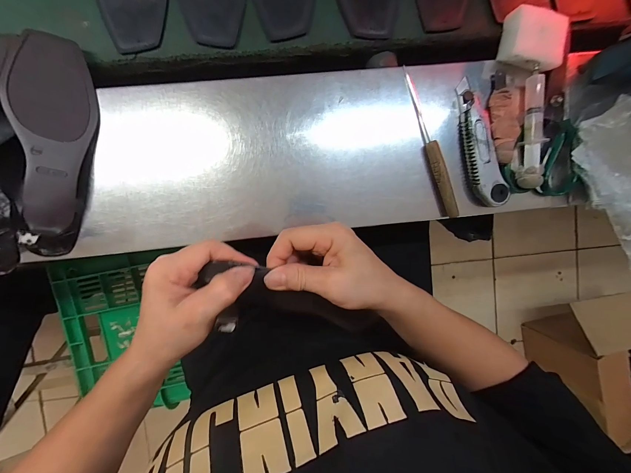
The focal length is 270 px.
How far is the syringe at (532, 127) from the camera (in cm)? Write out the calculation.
Edge pixels: (536, 64), (529, 189)
Physical span parallel to the image plane ≈ 15.6 cm
Apparent span = √((536 - 529)² + (189 - 64)²) = 125 px
Depth = focal length × physical span / apparent span = 270 × 15.6 / 125 = 33.7 cm
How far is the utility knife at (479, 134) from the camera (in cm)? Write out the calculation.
Edge pixels: (459, 82), (495, 207)
Physical span parallel to the image plane ≈ 16.6 cm
Apparent span = √((495 - 459)² + (207 - 82)²) = 130 px
Depth = focal length × physical span / apparent span = 270 × 16.6 / 130 = 34.5 cm
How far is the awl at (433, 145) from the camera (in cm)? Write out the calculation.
Edge pixels: (407, 70), (452, 218)
Physical span parallel to the image plane ≈ 19.7 cm
Apparent span = √((452 - 407)² + (218 - 70)²) = 155 px
Depth = focal length × physical span / apparent span = 270 × 19.7 / 155 = 34.3 cm
